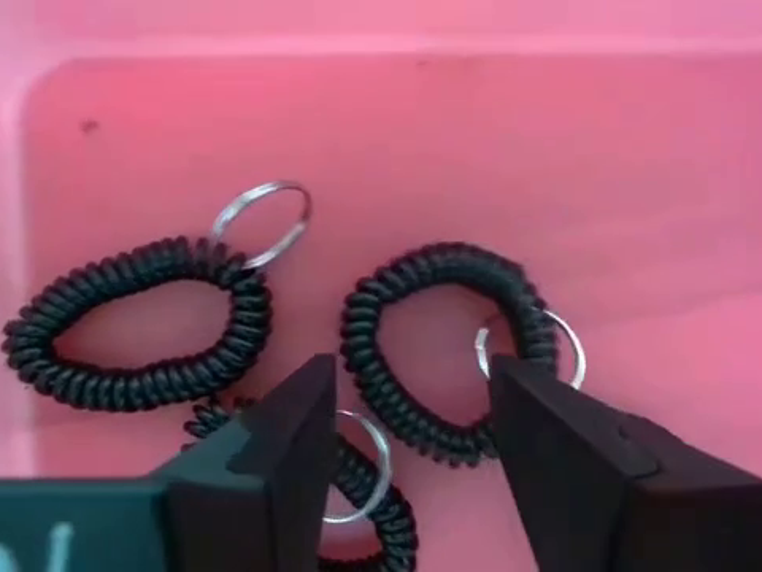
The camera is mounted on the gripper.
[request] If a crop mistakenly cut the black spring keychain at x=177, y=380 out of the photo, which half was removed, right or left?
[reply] Left
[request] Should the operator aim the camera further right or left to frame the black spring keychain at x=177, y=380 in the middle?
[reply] Left
